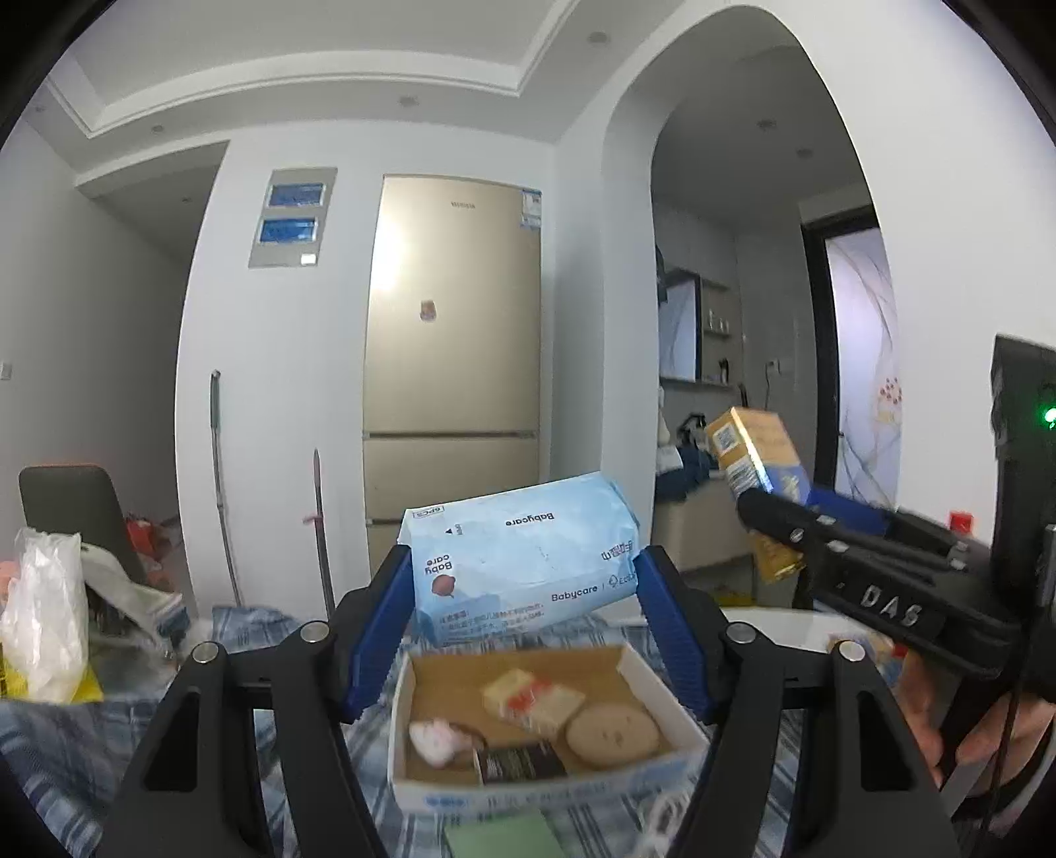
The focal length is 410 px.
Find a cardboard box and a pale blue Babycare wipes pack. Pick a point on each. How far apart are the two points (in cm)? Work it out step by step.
Cardboard box: pixel (434, 686), depth ≈ 36.6 cm
Pale blue Babycare wipes pack: pixel (529, 558), depth ≈ 11.0 cm
Offset across the image ≈ 24.5 cm
Depth offset = 36.6 - 11.0 = 25.6 cm
Distance = sqrt(offset across the image^2 + depth offset^2) = sqrt(24.5^2 + 25.6^2) = 35.4 cm
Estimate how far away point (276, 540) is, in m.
1.434
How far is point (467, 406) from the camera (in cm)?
115.8
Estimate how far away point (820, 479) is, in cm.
167.0
